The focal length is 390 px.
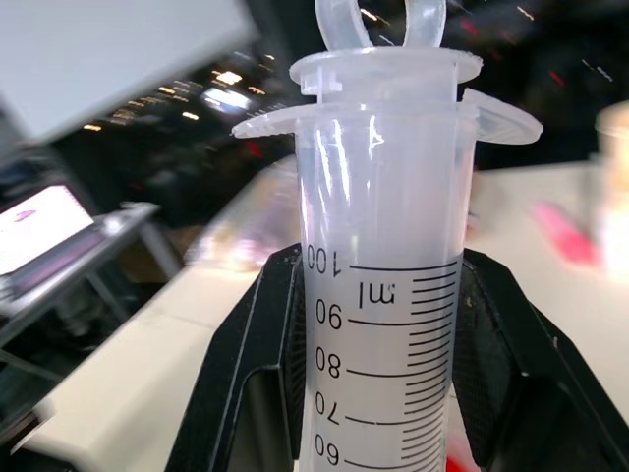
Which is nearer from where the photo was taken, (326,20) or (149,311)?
(326,20)

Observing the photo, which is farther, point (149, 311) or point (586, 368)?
point (149, 311)

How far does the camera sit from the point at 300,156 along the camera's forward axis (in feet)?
0.247

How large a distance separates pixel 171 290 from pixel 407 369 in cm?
71.7

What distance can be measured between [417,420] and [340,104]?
62 millimetres

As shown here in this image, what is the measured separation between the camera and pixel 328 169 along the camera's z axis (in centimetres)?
7.1

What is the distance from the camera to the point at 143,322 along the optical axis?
0.682m

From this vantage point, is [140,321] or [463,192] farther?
[140,321]

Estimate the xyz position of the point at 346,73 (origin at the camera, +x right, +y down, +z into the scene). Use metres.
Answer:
(0.007, -0.029, 0.070)

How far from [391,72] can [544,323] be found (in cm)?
4.9

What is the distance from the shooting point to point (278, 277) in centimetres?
7.7

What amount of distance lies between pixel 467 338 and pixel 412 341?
0.011 m

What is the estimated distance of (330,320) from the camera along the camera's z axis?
7.7cm

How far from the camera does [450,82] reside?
0.071 meters

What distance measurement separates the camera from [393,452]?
78 millimetres

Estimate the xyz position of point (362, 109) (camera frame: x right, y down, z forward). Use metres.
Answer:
(0.009, -0.021, 0.067)

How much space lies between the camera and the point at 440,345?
7.5 centimetres

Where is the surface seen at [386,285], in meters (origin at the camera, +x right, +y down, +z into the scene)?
(0.014, 0.009, 0.071)

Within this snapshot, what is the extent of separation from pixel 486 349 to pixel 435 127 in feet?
0.128

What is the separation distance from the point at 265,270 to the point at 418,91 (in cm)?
4.4

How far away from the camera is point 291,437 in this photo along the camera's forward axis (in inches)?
2.76
